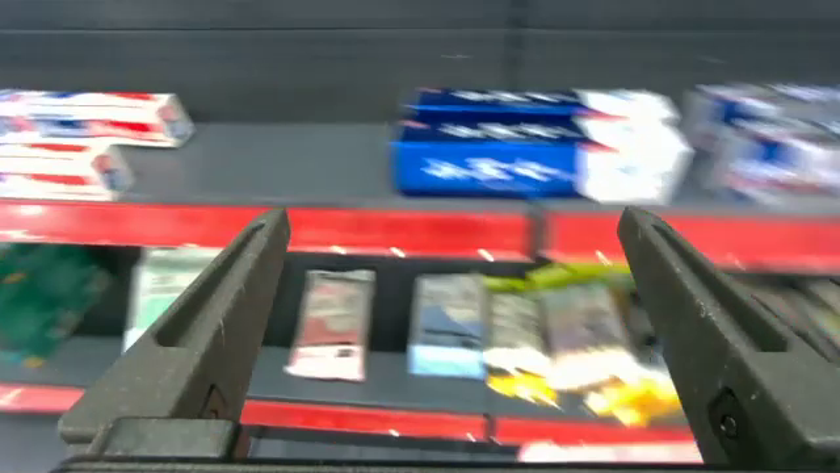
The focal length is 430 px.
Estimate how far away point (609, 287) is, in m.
0.747
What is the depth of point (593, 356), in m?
0.655
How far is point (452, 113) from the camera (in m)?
0.389
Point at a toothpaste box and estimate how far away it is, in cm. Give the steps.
Position in the image: (76, 171)
Opposite edges: (66, 143), (66, 199)
Size in the image = 199 - 143 = 56 px
Real size ≈ 5.2 cm
Distance = focal length * real size / size in the image = 430 * 5.2 / 56 = 39.9 cm
